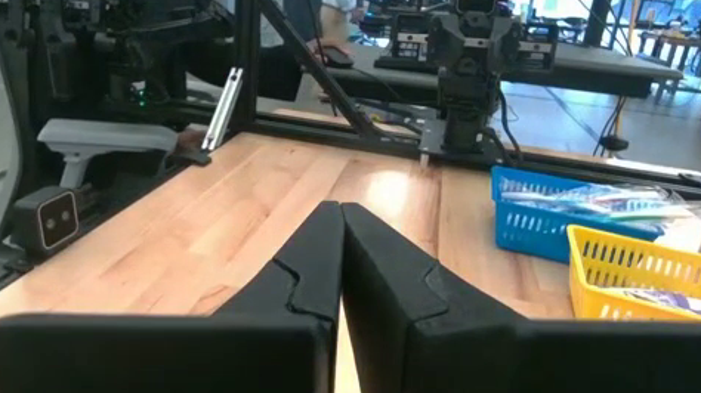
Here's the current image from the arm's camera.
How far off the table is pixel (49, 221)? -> It's 0.037m up.
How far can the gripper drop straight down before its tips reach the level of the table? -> The tips are 0.199m up.
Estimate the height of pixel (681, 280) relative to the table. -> It's 0.026m up.
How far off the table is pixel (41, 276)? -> It's 0.000m up.
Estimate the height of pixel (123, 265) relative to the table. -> It's 0.000m up.
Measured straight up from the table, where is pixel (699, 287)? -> Its height is 0.024m.
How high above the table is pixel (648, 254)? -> It's 0.042m up.
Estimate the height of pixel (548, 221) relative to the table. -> It's 0.041m up.
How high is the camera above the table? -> The camera is at 0.249m.
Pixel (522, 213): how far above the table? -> Its height is 0.042m.
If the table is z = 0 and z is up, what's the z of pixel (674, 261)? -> It's 0.041m up.
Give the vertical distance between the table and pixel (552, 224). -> It's 0.038m up.
